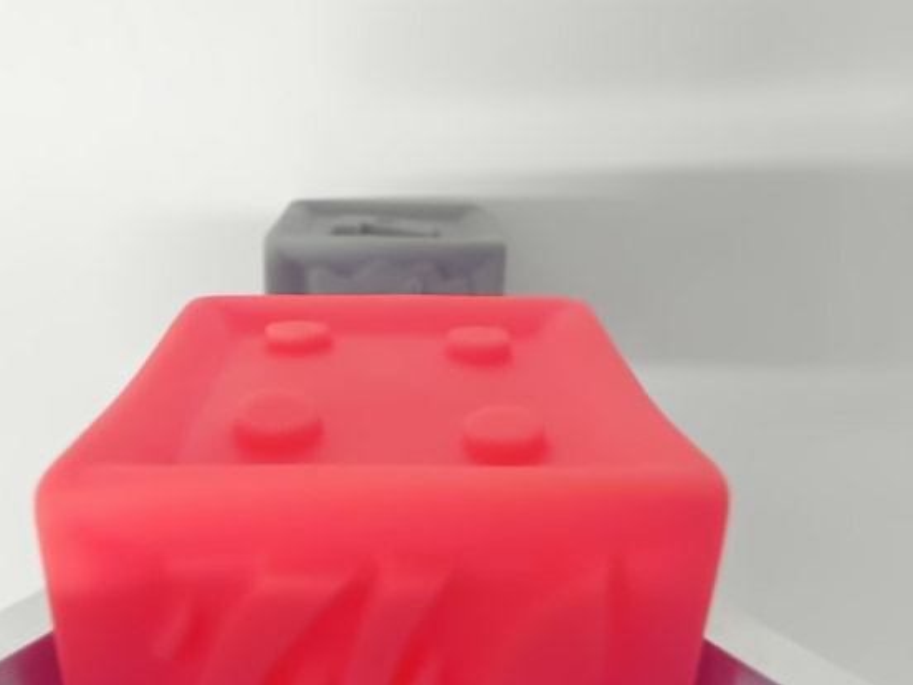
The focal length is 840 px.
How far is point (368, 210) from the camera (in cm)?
23.5
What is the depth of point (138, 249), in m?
0.240
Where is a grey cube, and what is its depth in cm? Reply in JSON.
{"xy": [326, 245], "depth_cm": 18.9}
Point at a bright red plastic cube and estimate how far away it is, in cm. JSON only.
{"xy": [344, 505], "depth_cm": 6.8}
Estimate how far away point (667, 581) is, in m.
0.072
